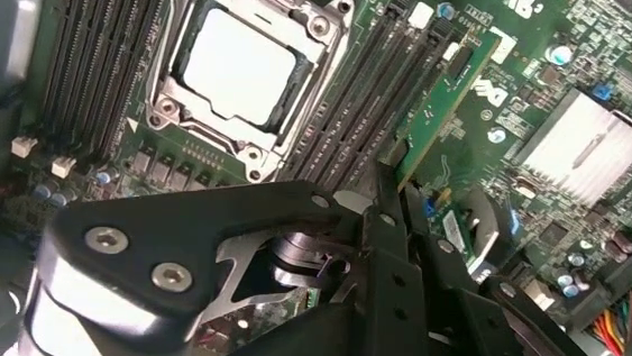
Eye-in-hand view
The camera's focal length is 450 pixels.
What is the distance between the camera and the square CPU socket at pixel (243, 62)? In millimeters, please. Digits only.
201
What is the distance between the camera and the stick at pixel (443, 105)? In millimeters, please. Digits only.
156
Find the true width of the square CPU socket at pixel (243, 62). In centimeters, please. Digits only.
4.4
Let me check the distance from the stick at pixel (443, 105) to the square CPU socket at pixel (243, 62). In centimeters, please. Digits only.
9.8
